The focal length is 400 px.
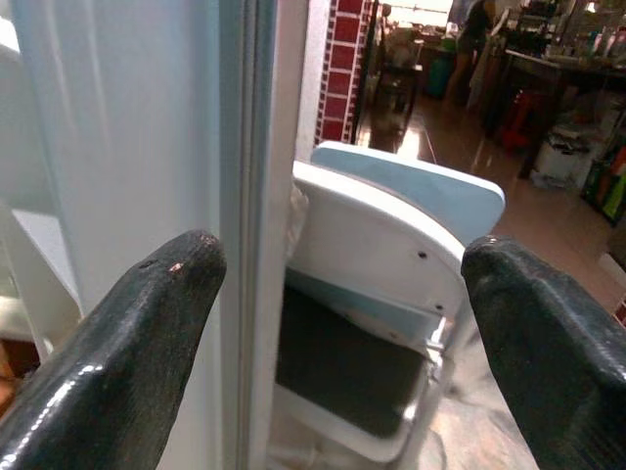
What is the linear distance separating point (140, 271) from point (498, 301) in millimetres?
73

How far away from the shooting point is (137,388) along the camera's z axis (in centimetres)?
6.2

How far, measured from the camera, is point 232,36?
172mm

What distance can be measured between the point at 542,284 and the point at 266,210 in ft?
0.54

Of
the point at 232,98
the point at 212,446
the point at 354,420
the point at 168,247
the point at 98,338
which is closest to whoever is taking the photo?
the point at 98,338

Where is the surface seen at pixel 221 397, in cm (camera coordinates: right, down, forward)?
(-6.9, 12.7, 29.9)

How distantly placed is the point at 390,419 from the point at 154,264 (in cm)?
54.6

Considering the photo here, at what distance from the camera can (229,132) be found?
194 millimetres

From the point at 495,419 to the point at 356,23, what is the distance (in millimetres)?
1062

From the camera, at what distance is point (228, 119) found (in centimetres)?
19.1

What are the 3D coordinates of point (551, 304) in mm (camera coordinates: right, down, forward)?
(42, 13, 68)

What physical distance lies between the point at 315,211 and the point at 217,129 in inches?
7.84

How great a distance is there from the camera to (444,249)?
342 mm

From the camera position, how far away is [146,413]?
65 millimetres

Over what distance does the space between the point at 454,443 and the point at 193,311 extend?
103.3cm

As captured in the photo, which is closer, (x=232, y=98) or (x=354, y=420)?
(x=232, y=98)

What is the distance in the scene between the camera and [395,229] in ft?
1.15

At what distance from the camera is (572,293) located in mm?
69

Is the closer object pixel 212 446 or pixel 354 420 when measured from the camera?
pixel 212 446

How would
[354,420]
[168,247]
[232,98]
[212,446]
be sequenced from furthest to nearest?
[354,420] > [212,446] > [232,98] > [168,247]

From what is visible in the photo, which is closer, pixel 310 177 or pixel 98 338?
pixel 98 338

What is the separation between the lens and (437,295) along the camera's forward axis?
393 millimetres

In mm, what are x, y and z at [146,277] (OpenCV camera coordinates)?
(-31, 9, 73)
